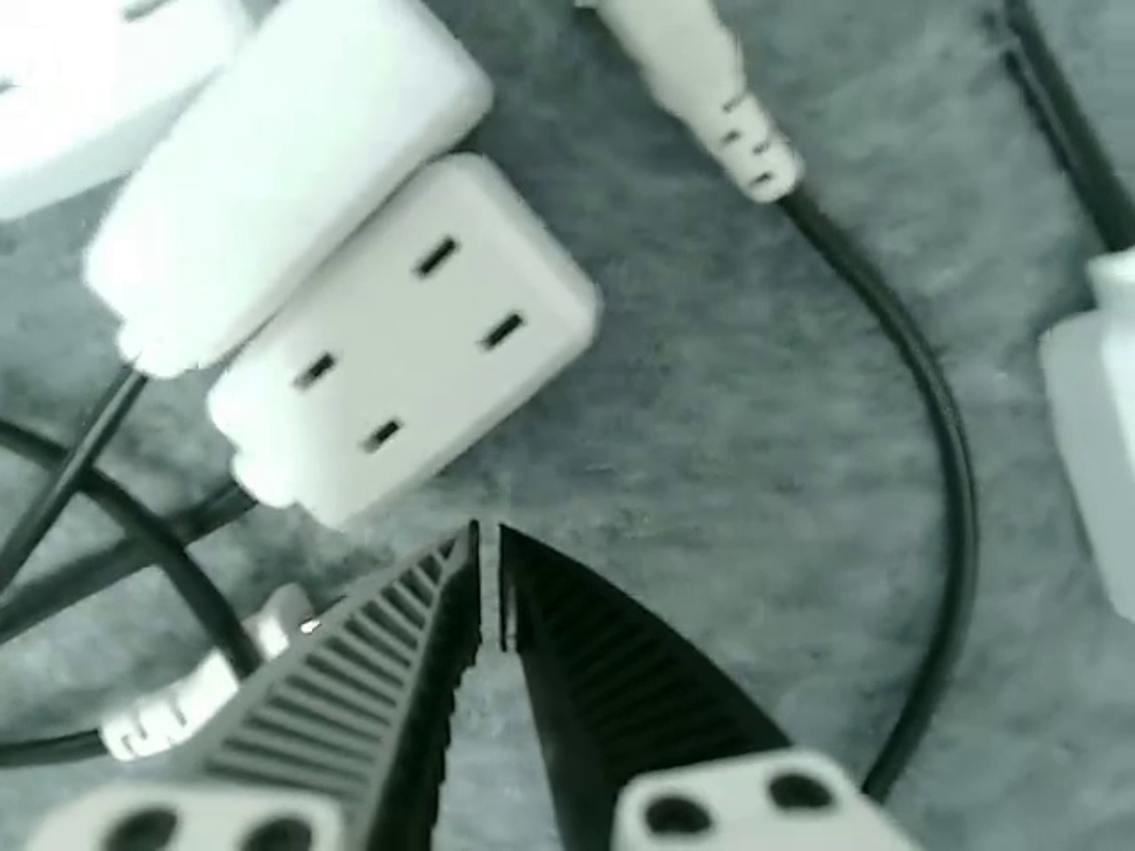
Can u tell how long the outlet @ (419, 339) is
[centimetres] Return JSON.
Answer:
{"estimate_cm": 5}
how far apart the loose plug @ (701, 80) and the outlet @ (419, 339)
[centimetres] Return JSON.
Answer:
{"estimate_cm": 4}
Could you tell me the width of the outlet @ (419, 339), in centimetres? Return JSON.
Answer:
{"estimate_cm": 3}
